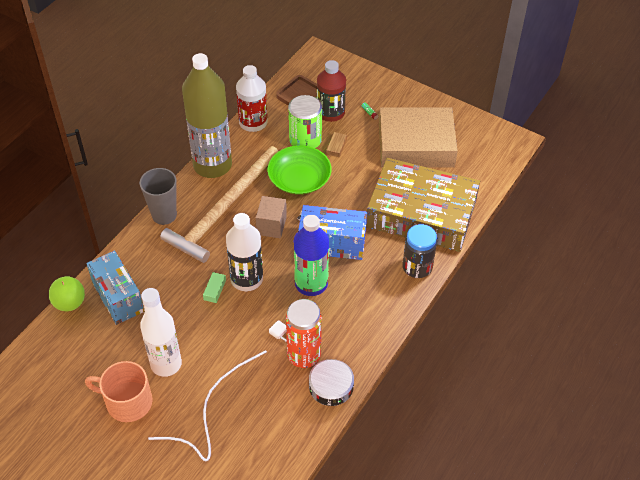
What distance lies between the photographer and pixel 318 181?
2157mm

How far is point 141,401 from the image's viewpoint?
1773 mm

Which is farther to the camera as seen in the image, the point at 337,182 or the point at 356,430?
the point at 356,430

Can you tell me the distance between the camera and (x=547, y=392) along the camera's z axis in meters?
2.798

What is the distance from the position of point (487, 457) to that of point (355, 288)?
0.929 m

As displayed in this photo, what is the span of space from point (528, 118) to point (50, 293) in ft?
6.799

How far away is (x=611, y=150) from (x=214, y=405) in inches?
80.94

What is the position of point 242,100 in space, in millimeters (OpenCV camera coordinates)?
(-173, -312, 2186)

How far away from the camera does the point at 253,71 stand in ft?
7.046

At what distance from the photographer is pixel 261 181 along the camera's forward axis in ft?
7.103

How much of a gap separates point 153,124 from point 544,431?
5.548ft

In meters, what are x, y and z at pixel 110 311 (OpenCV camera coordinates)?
(-0.412, 0.140, 1.920)

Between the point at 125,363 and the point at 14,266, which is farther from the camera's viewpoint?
the point at 14,266

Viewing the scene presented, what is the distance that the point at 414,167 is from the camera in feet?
6.908

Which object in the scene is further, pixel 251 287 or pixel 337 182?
pixel 337 182

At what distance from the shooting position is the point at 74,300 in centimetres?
191.5

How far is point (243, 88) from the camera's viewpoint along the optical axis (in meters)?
2.167
